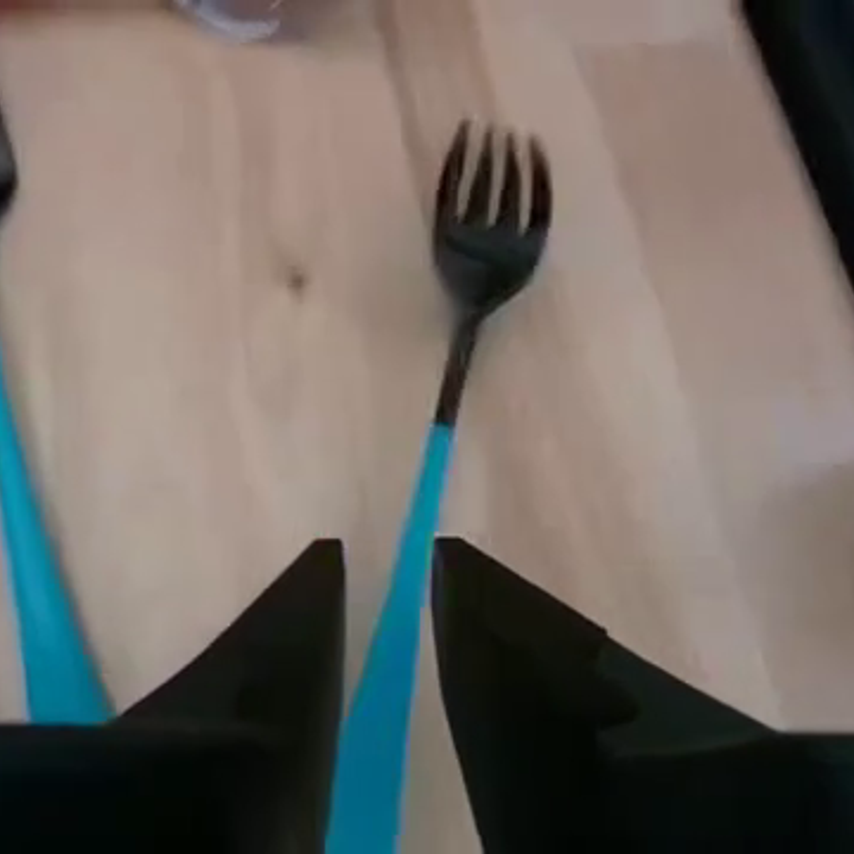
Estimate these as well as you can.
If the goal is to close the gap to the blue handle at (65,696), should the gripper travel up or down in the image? down
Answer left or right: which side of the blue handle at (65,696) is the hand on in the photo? right
